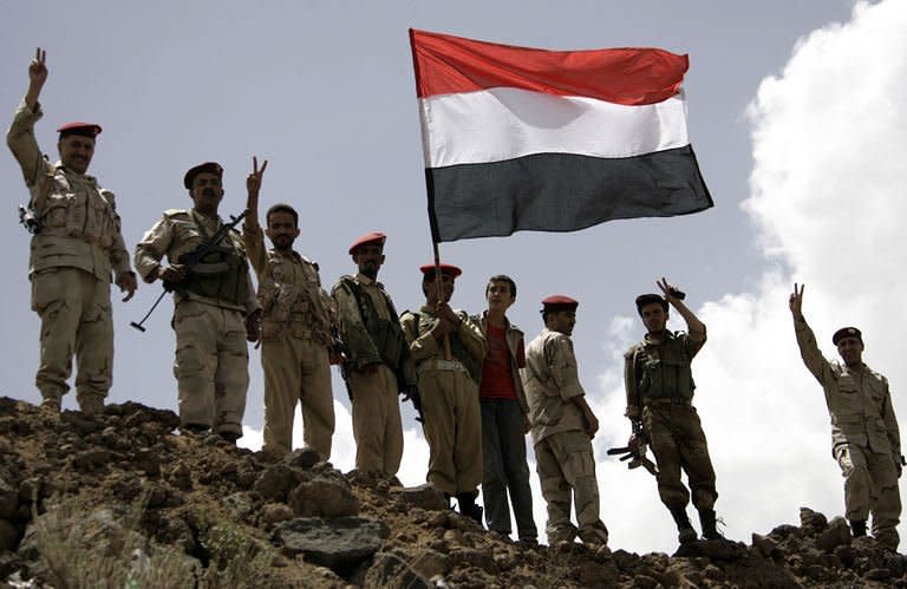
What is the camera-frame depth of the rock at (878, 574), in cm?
1192.2
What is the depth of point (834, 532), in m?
12.359
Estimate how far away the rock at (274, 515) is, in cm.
853.1
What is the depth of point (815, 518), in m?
12.703
